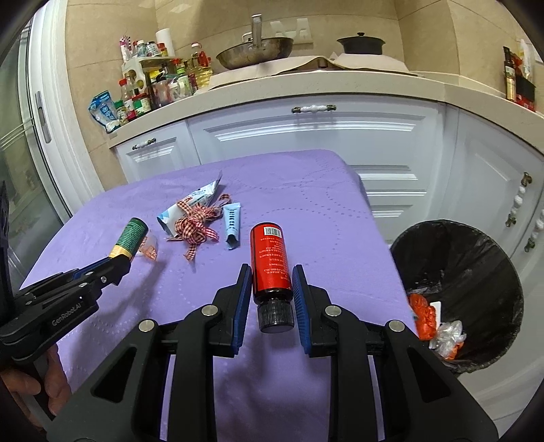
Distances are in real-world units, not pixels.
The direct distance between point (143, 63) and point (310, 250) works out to 104 centimeters.
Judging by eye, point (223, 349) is 6 centimeters from the camera.
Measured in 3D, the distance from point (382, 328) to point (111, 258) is 20 centimeters.
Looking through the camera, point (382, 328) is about 7 centimeters away.
